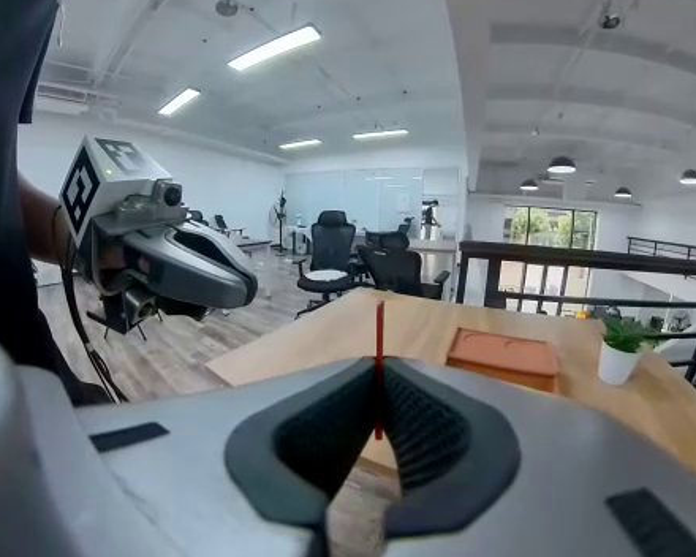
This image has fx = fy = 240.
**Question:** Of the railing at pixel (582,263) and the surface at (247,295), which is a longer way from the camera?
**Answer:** the railing at pixel (582,263)

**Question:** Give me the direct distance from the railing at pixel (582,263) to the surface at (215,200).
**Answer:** 20.8 ft

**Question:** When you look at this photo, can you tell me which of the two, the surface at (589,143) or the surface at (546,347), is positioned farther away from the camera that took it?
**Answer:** the surface at (589,143)

